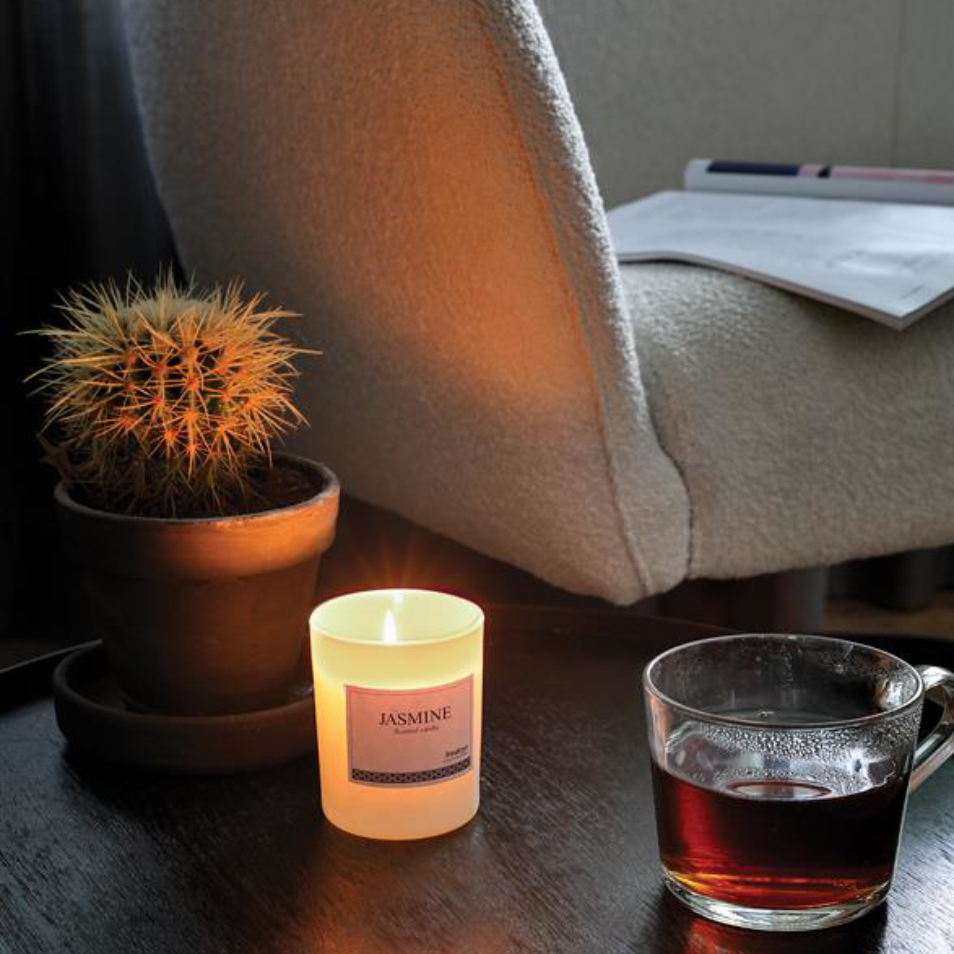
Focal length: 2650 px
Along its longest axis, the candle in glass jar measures 9.4 centimeters.
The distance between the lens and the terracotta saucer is 107.3 centimeters.
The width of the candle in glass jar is 6.2 centimeters.
